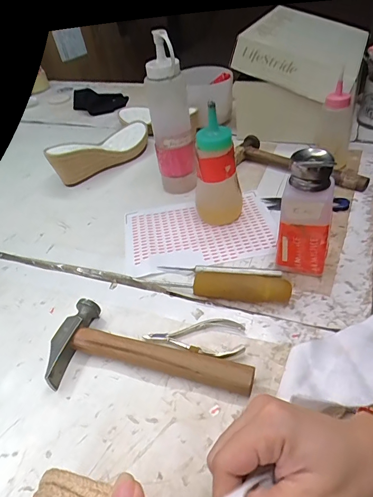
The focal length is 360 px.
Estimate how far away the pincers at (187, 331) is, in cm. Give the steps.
Edge pixels: (146, 334), (235, 356)
Real size ≈ 9.4 cm
Size in the image = sqrt((235 - 146)^2 + (356 - 334)^2) = 92 px
Depth = focal length * real size / size in the image = 360 * 9.4 / 92 = 36.8 cm
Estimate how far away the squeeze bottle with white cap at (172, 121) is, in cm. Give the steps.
Edge pixels: (155, 29), (183, 193)
Real size ≈ 23.9 cm
Size in the image = sqrt((183 - 155)^2 + (193 - 29)^2) = 166 px
Depth = focal length * real size / size in the image = 360 * 23.9 / 166 = 51.8 cm
